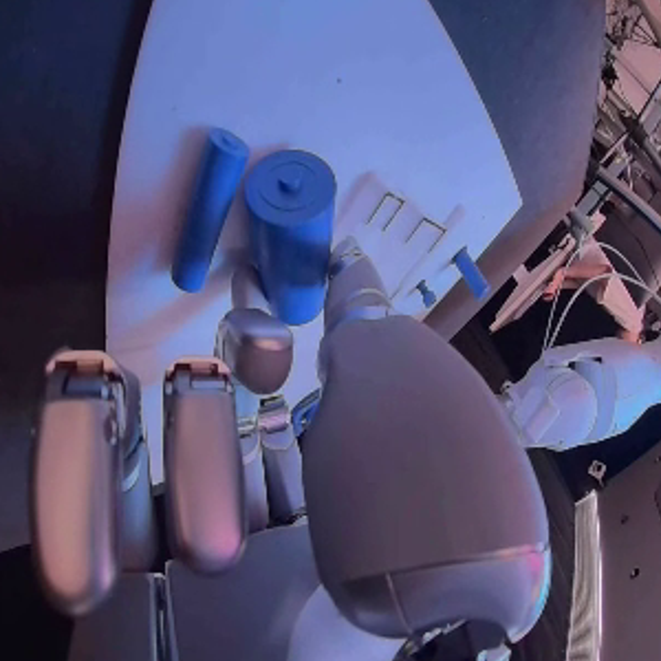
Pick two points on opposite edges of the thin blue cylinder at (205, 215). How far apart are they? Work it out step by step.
Real span ~ 5.0 cm
Edge pixels: (183, 288), (231, 135)
Span in the image = sqrt((231 - 183)**2 + (288 - 135)**2) = 160 px
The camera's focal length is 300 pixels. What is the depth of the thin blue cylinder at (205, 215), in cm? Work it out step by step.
Distance from the camera = focal length * real span / span in the image = 300 * 5.0 / 160 = 9.4 cm
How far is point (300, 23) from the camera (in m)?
0.072
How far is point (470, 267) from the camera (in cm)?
26.3
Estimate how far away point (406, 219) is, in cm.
16.0
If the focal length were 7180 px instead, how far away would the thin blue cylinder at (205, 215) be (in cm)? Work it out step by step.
Distance from the camera = focal length * real span / span in the image = 7180 * 5.0 / 160 = 224.4 cm
